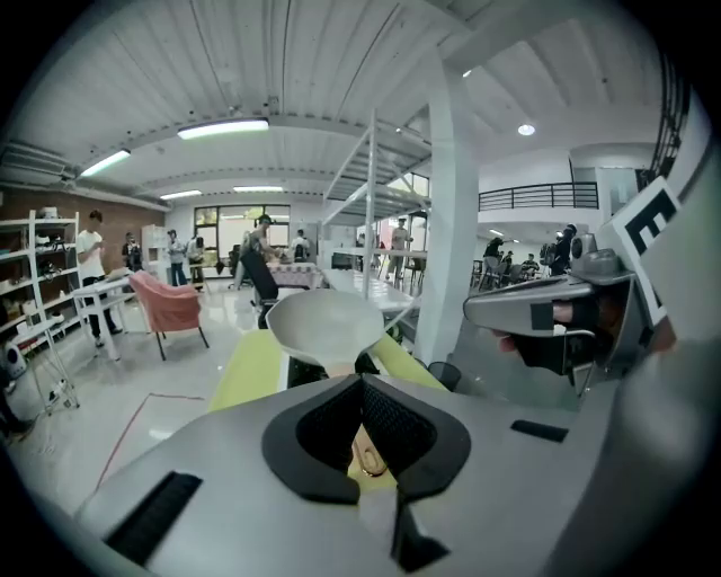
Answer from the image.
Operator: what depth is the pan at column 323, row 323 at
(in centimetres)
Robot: ~52.6 cm
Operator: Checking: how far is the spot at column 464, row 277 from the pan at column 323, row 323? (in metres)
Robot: ~0.961 m
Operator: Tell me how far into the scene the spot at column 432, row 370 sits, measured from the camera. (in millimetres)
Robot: ~1097 mm
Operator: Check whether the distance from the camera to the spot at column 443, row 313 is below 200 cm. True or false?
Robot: True
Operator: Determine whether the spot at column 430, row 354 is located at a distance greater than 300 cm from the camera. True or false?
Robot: False
